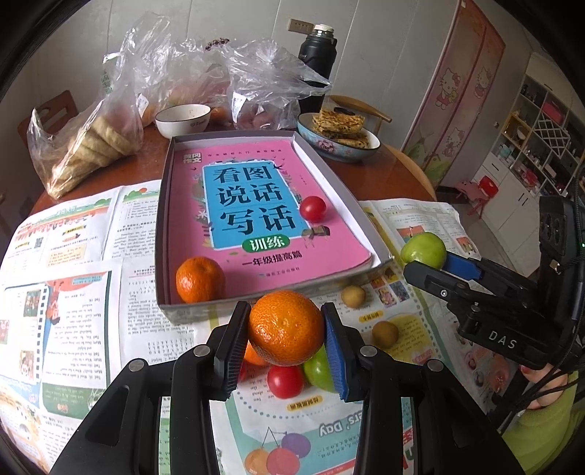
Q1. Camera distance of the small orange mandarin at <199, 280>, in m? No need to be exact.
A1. 0.16 metres

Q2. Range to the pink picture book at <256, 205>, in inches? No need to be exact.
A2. 11 inches

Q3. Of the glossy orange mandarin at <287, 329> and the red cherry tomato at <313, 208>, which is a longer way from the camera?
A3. the red cherry tomato

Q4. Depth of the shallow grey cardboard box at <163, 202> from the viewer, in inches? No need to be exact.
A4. 9 inches

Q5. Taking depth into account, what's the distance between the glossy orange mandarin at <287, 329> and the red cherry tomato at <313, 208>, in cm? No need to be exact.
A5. 18 centimetres

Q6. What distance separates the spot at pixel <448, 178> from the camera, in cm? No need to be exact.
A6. 194 centimetres

